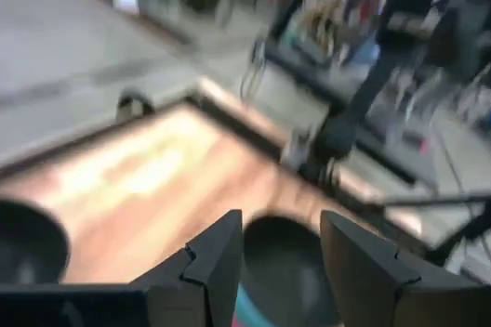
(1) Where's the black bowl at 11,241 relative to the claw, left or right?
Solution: Left, as far as I can tell.
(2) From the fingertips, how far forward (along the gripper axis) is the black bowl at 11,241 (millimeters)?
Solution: 191 millimeters more.
